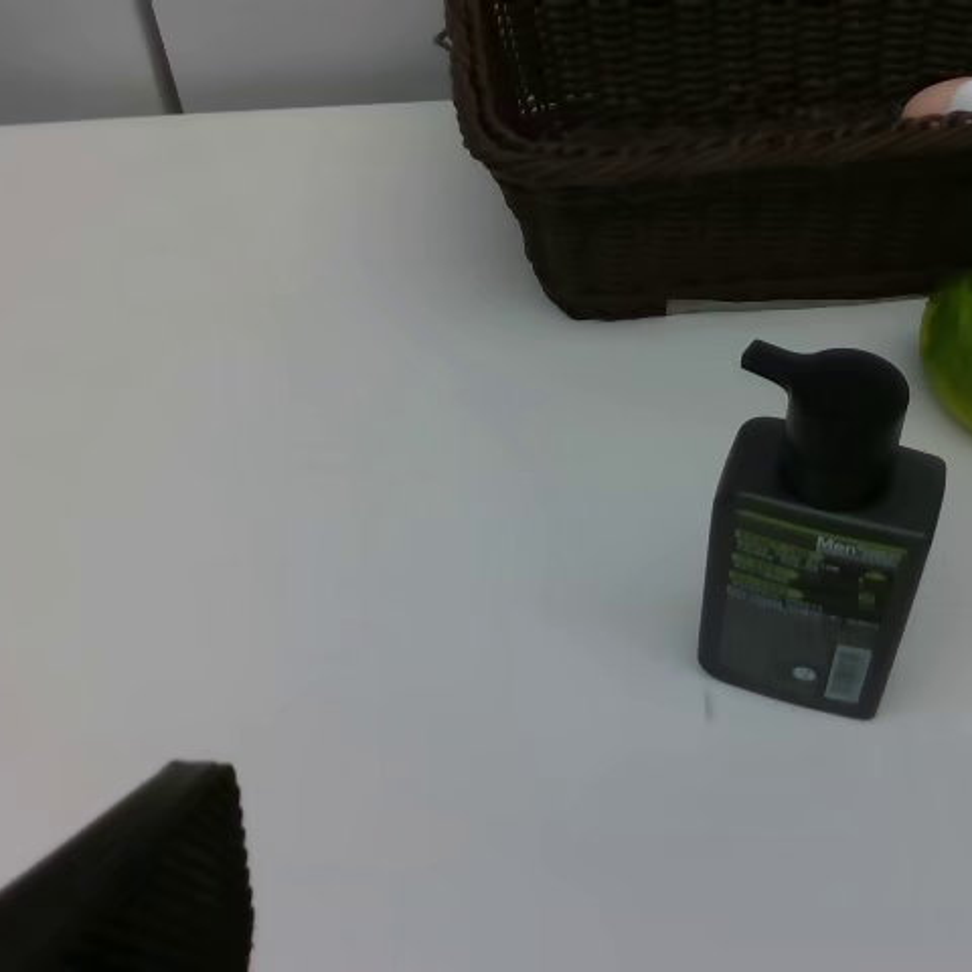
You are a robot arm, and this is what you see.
Any idea how wide the dark bottle near (827,511) is?
[A] 19.7 centimeters
[B] 6.1 centimeters
[C] 10.9 centimeters

B

If I'm looking through this camera, how far away is the dark bottle near (827,511)?
[A] 34.7 centimeters
[B] 55.2 centimeters
[C] 87.8 centimeters
[D] 21.8 centimeters

A

Camera distance of the dark brown basket near (683,150)?
[A] 45.7 centimeters
[B] 24.5 centimeters

A

